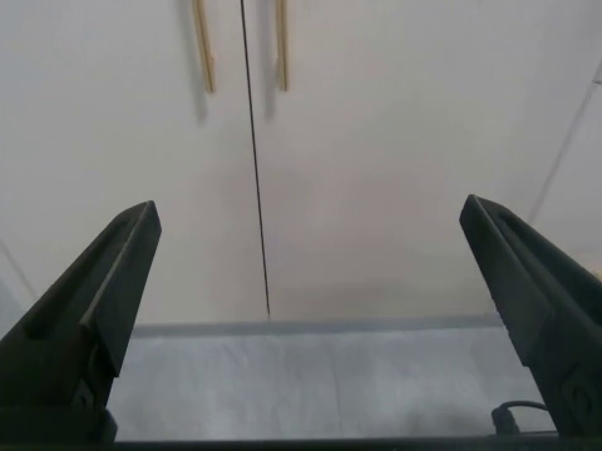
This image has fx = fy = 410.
What's the distance from my viewpoint to the point at <547, 137> in inches? Round it.
Answer:
22 in
How far away from the viewer does the point at <47, 269> sit in inches? Round it.
Answer:
25 in
Can you tell how far the point at <248, 402> is from the camera in inches? Round it.
Answer:
31 in
Give me the difference in range between the point at <232, 234> and the point at <113, 64>, the first being farther. Report lengths in inches. Round it.
Answer:
7 in
what is distance of the point at <258, 144> to the camera
Report lengths in inches. Round it.
Answer:
21 in
How far away does the point at <256, 353> sit from the point where this was shot in inches? Round it.
Answer:
34 in
Taking depth into account, what's the distance between the point at <256, 353> and the point at <232, 234> in inches? Round it.
Answer:
14 in
